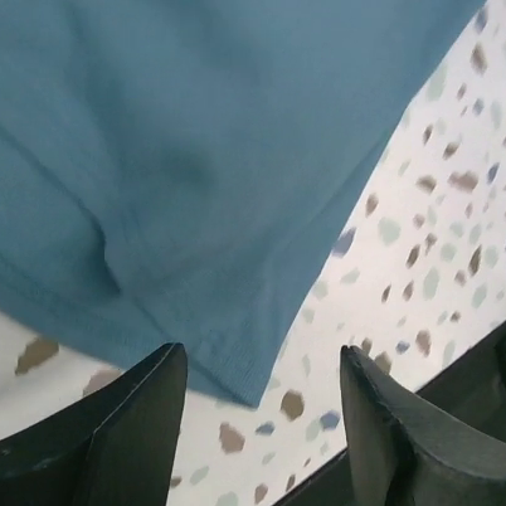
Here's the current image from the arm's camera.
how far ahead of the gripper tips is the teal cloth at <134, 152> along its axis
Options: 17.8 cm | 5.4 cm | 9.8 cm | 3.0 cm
9.8 cm
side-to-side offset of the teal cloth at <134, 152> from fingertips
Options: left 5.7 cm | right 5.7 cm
left 5.7 cm
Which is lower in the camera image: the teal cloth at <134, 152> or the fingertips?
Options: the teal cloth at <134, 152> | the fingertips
the fingertips
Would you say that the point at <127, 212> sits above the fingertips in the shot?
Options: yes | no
yes
